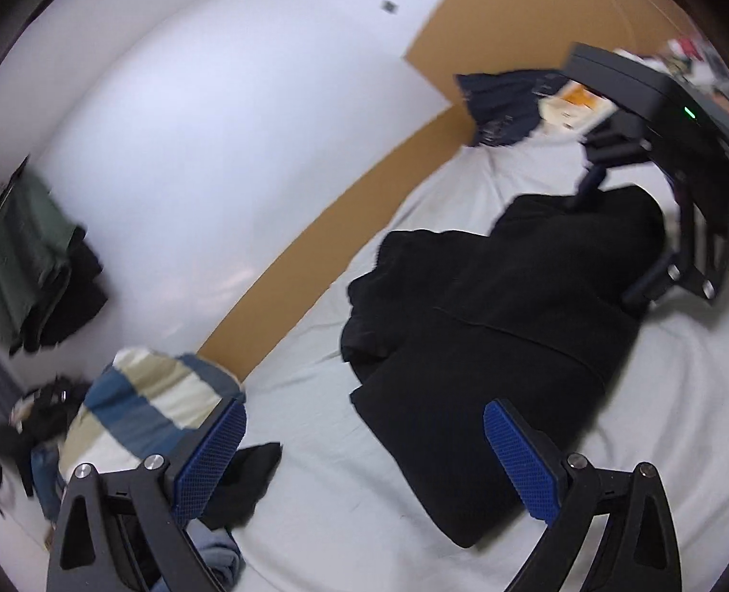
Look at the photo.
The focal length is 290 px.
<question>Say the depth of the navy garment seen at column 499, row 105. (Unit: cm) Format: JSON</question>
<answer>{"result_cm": 80.4}</answer>
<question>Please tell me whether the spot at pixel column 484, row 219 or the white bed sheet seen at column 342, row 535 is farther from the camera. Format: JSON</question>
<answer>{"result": "spot at pixel column 484, row 219"}</answer>
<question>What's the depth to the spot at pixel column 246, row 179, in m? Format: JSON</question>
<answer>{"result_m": 0.953}</answer>
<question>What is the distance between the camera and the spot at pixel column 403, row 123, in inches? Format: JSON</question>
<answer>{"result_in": 41.2}</answer>
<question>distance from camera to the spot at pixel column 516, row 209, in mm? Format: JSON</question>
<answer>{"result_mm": 251}</answer>
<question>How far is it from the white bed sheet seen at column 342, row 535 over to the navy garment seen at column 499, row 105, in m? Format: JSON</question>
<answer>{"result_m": 1.188}</answer>
